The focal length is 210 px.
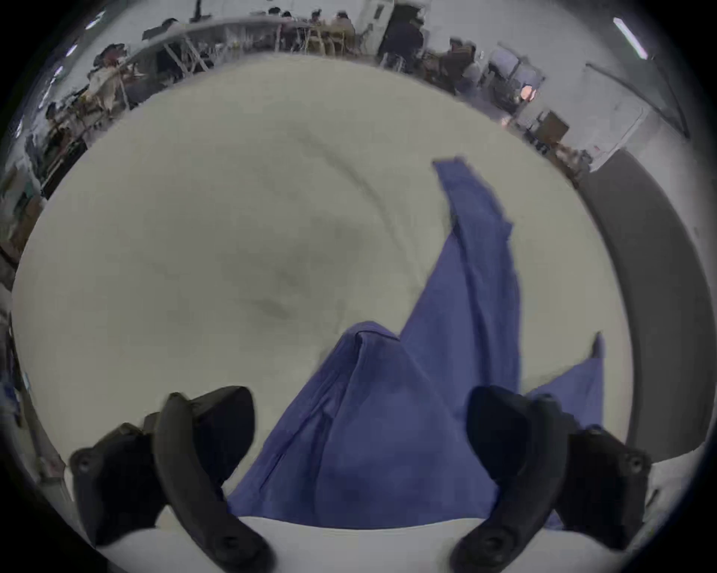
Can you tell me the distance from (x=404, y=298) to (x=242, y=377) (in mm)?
134

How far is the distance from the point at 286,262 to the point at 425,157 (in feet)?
0.856

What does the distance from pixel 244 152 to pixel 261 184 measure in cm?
7.2

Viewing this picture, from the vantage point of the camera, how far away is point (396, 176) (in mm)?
230

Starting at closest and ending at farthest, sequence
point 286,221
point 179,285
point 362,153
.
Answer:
point 179,285 → point 286,221 → point 362,153

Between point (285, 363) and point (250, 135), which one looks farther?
point (250, 135)

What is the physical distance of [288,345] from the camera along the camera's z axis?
134mm

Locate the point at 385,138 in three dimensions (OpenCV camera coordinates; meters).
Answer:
(0.040, -0.223, 0.268)

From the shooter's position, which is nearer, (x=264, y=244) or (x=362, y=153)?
(x=264, y=244)

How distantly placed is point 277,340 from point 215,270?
0.074m

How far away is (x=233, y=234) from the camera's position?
15.4 cm

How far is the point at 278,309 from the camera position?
0.462 feet

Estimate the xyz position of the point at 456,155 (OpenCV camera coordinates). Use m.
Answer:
(0.174, -0.236, 0.306)

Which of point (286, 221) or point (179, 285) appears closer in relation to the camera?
point (179, 285)

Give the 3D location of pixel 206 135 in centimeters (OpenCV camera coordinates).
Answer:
(-22.0, -22.0, 20.1)

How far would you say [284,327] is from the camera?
0.452ft

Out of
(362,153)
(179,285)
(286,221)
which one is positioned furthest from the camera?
(362,153)

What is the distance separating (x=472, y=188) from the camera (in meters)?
0.258

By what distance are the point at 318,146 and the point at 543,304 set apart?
35.6 centimetres

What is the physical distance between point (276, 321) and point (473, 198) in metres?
0.283

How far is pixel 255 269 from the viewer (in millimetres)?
148

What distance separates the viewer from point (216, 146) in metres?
0.194

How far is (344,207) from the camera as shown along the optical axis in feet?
0.623
